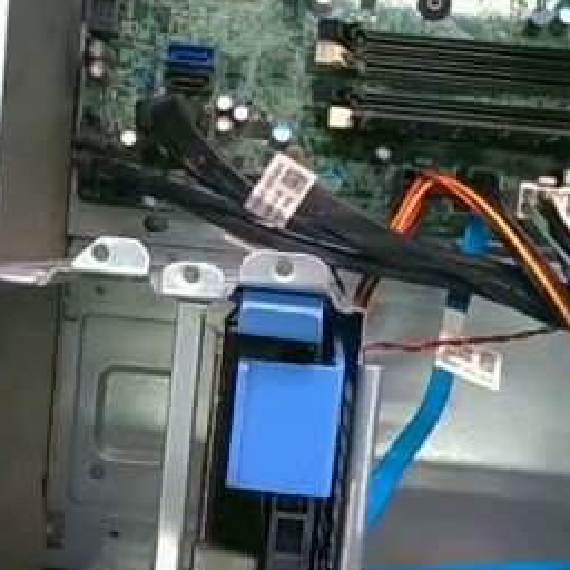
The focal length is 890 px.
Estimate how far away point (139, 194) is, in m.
0.306
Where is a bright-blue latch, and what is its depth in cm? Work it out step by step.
Position in the image: (288, 417)
Edges: (283, 493), (296, 295)
Span in pixels = √((296 - 283)² + (493 - 295)²) = 198 px
True span ≈ 4.0 cm
Depth = focal length · true span / span in pixels = 890 · 4.0 / 198 = 18.0 cm
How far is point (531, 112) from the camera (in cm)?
29.8
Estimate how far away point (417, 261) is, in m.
0.251
